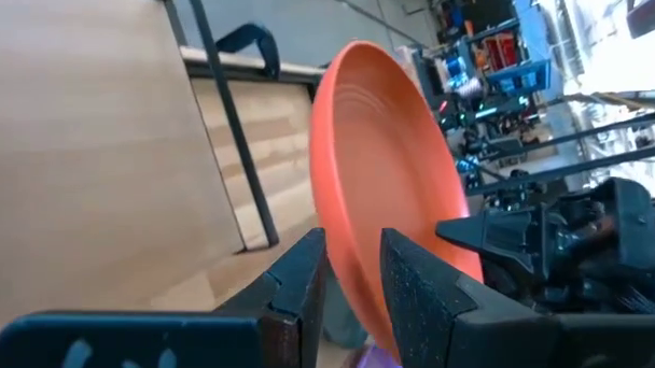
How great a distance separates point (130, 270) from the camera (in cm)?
19.4

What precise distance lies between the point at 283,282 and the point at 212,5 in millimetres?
2056

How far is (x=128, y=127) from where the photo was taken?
0.212 meters

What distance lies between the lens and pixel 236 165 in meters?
0.494

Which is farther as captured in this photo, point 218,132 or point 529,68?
point 529,68

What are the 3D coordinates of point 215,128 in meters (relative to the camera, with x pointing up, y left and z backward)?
(0.076, 0.153, -0.476)

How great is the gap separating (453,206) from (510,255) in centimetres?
5.8

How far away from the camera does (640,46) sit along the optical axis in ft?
12.710

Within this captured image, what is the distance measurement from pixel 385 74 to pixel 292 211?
0.374 m

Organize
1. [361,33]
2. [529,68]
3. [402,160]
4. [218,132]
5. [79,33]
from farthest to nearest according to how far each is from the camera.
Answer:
[361,33]
[529,68]
[218,132]
[402,160]
[79,33]

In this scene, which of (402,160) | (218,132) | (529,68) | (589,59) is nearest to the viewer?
(402,160)

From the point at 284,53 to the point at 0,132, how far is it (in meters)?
2.271

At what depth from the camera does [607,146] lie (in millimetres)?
3508

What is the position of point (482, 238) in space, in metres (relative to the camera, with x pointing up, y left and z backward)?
(-0.042, -0.118, -0.267)

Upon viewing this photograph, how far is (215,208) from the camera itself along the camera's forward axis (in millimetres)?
255

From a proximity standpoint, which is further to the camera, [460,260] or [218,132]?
[218,132]

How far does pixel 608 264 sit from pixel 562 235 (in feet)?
0.148

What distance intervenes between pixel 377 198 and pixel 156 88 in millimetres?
166

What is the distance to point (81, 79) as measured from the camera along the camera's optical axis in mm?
195

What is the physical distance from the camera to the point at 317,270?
0.078 meters

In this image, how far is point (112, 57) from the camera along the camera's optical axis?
0.701 ft

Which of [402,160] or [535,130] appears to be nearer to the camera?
[402,160]

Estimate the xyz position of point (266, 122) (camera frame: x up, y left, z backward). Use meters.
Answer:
(0.102, 0.101, -0.577)
